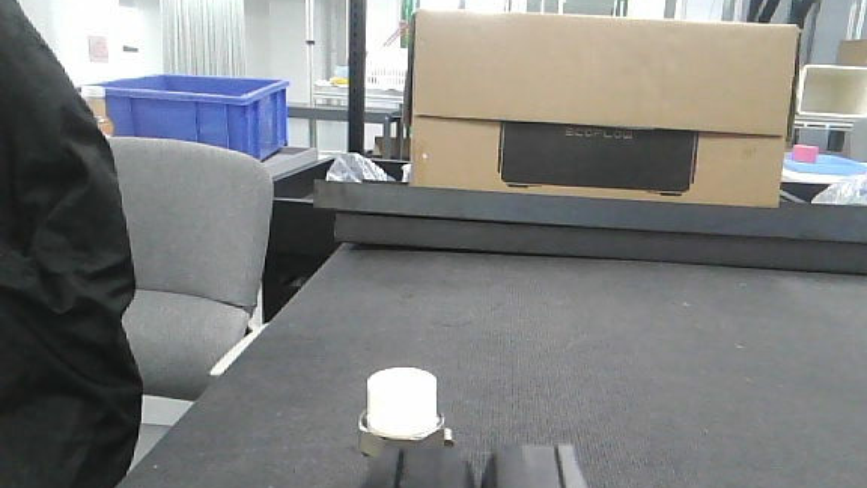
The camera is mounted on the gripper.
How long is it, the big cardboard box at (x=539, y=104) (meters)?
approximately 0.44 meters
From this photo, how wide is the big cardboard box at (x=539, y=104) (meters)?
approximately 0.21 meters
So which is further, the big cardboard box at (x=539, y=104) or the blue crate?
the blue crate
